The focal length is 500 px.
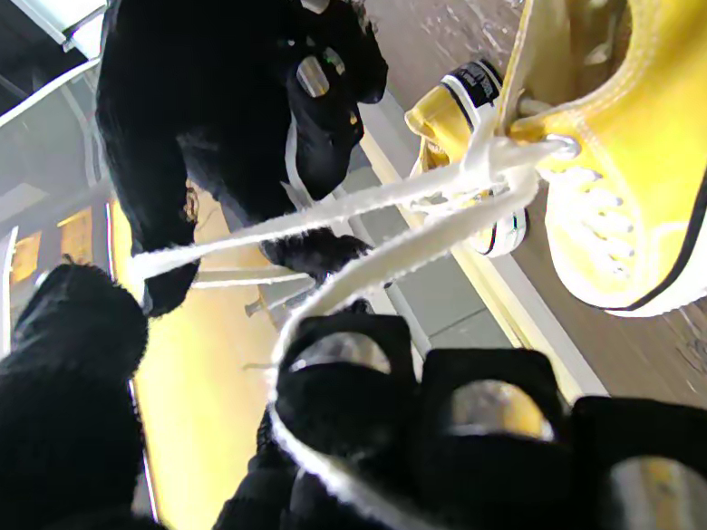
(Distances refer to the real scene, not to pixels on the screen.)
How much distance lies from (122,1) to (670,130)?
0.550 feet

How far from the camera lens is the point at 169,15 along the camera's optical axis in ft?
0.556

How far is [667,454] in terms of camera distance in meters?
0.060

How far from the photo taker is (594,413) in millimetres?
67

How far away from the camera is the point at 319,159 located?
0.648 ft

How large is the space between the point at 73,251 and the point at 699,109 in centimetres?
88.5

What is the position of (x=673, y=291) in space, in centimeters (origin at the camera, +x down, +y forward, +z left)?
(1.0, 18.0, -12.1)

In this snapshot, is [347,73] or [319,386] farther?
[347,73]

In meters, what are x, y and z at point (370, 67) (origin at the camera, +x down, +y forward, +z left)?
(-0.082, 0.208, -0.007)

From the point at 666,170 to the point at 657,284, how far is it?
0.201 ft

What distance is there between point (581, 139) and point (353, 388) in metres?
0.108

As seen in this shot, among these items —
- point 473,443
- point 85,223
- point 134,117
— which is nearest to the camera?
point 473,443

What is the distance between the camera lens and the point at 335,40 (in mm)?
200

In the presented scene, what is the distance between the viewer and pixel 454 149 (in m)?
0.350

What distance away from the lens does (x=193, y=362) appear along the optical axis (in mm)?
681

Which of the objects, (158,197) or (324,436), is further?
(158,197)

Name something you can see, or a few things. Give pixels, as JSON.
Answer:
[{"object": "lace strand", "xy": [395, 263]}]

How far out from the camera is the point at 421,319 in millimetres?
608
